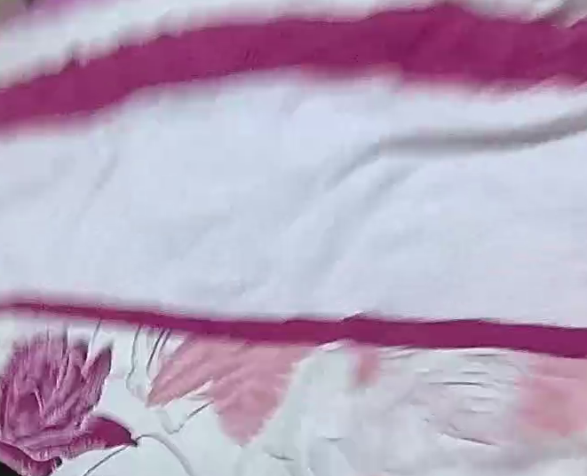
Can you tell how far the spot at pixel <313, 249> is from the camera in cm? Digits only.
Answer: 26.8
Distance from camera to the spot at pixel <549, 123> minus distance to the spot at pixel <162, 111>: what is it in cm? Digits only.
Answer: -10.2
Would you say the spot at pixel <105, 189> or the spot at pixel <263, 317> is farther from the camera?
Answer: spot at pixel <105, 189>
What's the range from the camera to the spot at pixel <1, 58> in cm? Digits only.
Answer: 75.6
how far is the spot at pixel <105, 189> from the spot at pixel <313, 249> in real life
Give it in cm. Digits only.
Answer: 16.1
